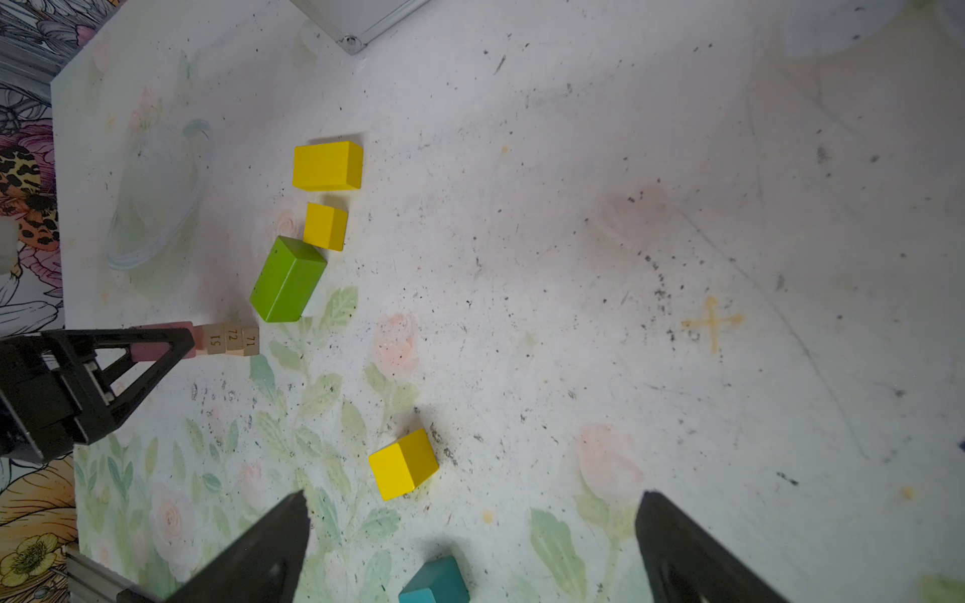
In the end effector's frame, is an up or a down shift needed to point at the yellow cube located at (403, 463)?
down
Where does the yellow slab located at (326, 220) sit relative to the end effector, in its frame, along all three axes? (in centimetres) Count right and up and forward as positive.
(-11.1, 3.4, 20.5)
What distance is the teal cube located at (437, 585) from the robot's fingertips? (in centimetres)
16.5
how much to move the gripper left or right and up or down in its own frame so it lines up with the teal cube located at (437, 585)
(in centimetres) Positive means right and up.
(-2.2, -15.2)
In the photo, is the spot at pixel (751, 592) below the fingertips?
yes
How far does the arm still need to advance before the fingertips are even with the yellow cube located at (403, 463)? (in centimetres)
9.3
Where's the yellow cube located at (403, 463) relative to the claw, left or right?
left
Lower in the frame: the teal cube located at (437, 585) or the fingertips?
the teal cube located at (437, 585)
